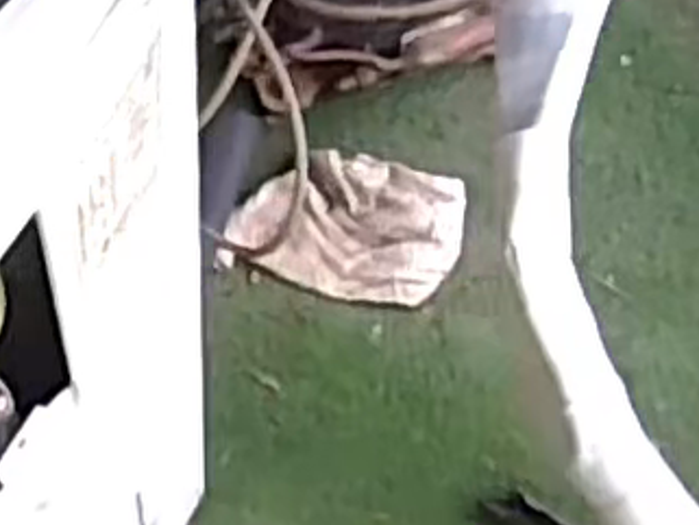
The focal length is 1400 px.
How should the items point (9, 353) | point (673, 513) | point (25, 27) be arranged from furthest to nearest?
point (673, 513) > point (9, 353) > point (25, 27)

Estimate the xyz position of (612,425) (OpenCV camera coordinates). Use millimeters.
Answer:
(126, 78, 681)

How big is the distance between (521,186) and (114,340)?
236mm

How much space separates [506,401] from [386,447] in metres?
0.079

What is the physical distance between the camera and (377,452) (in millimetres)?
855

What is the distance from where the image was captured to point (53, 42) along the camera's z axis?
1.141ft

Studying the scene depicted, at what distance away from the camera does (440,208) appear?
3.009 ft

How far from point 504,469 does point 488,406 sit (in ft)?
0.141

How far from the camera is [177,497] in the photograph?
28.08 inches

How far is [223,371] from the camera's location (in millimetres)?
873

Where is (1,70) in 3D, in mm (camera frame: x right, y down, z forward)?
(-85, -47, 336)

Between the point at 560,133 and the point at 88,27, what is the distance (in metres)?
0.338

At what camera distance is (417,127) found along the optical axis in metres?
0.976

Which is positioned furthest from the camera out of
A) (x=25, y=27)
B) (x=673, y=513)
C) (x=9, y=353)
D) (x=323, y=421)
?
(x=323, y=421)

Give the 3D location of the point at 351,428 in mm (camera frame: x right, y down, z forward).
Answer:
(1, 101, 862)

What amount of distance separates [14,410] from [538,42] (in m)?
0.314

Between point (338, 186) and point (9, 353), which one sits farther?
point (338, 186)

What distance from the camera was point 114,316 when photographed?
1.533 feet

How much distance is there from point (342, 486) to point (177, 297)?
0.310 m

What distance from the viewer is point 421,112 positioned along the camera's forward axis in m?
0.975

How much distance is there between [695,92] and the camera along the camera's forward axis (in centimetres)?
101.7

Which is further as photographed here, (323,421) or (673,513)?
(323,421)
